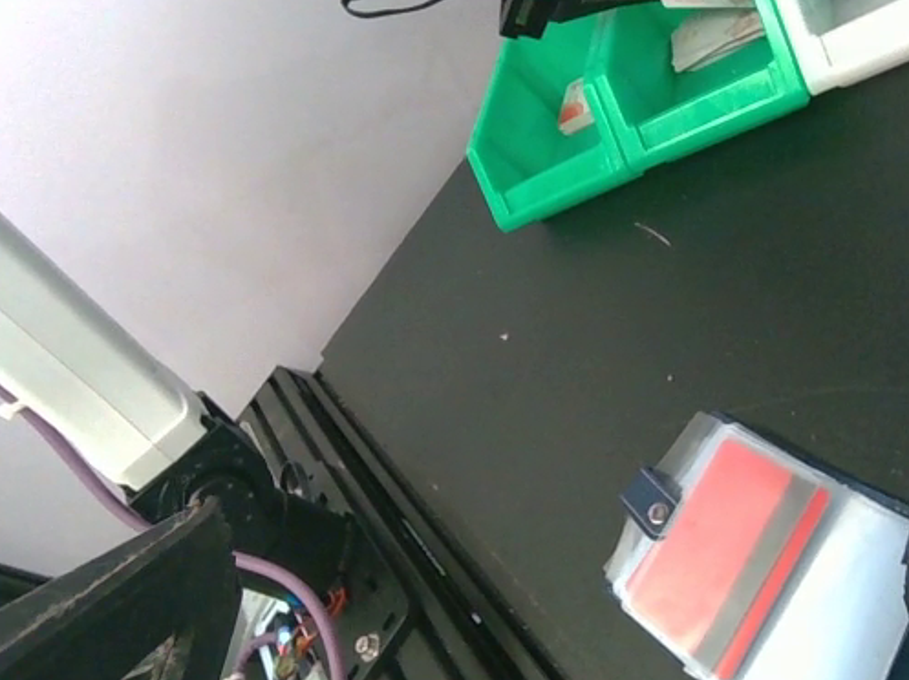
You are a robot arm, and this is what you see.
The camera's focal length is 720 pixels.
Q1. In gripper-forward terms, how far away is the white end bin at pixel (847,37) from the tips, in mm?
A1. Estimated 336 millimetres.

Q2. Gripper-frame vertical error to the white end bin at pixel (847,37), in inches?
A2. It's 1.2 inches up in the gripper's frame.

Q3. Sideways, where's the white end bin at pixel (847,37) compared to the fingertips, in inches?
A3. Close to 5.9 inches right.

